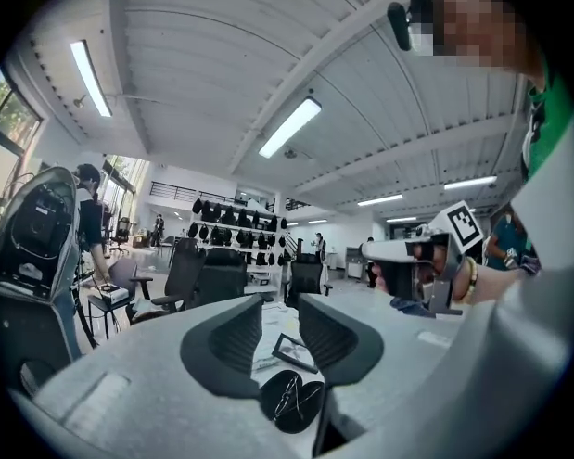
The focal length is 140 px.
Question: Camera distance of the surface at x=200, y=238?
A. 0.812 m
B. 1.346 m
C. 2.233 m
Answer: C. 2.233 m

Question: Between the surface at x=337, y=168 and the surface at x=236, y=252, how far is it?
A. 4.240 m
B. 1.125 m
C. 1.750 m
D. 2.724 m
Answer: D. 2.724 m

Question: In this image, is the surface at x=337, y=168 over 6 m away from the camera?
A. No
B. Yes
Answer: A. No

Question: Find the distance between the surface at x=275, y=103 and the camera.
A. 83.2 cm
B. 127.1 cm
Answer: B. 127.1 cm

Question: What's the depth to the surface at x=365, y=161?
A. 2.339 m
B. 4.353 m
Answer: A. 2.339 m

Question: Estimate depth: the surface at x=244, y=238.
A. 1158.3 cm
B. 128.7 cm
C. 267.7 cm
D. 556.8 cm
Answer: C. 267.7 cm

